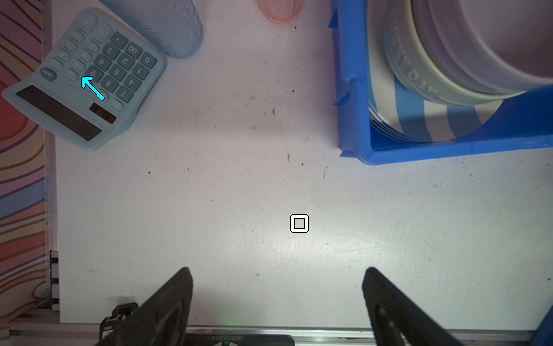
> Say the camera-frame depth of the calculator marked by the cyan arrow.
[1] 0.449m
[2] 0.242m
[2] 0.242m
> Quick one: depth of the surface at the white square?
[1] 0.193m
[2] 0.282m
[2] 0.282m
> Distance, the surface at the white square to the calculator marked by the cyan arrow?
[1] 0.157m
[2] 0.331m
[2] 0.331m
